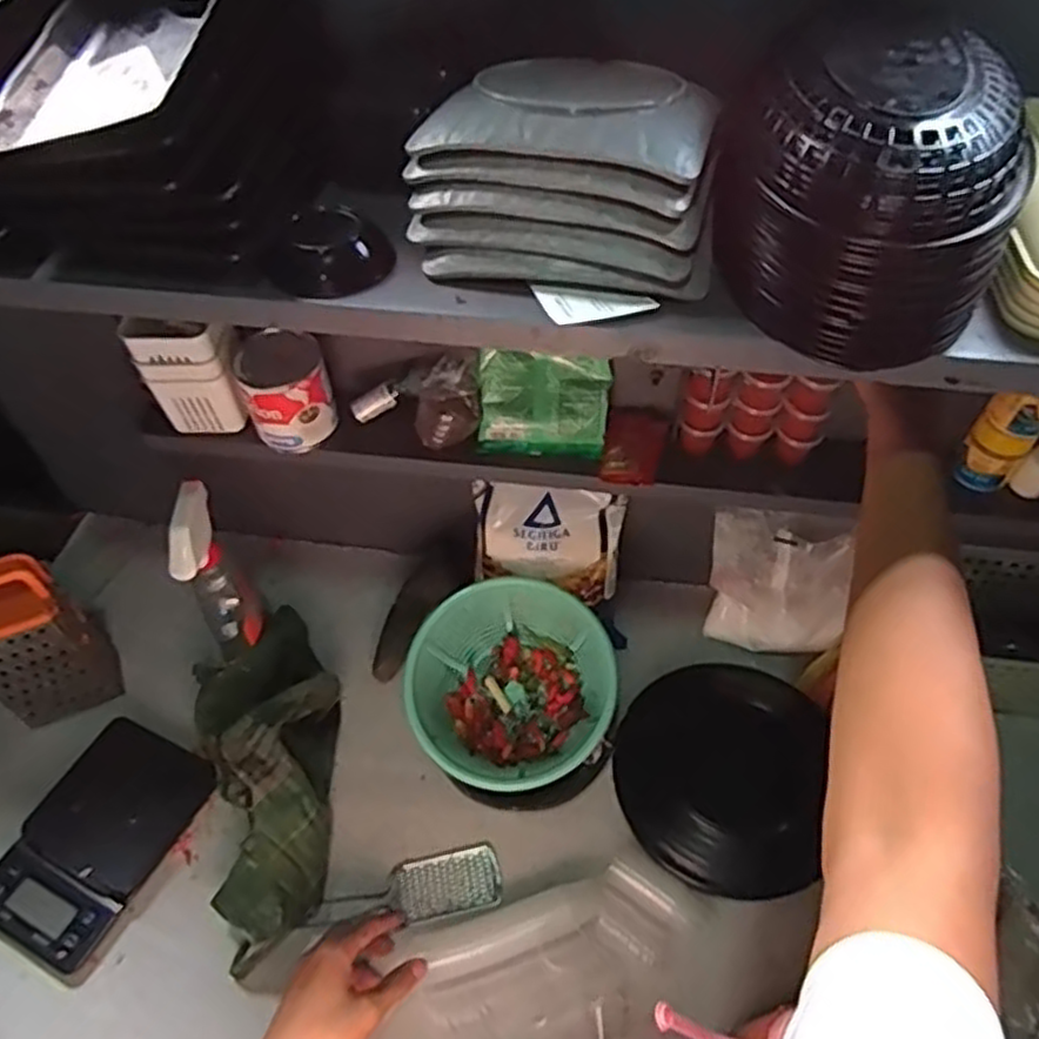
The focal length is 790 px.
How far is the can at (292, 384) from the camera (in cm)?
68.4
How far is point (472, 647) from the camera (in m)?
0.714
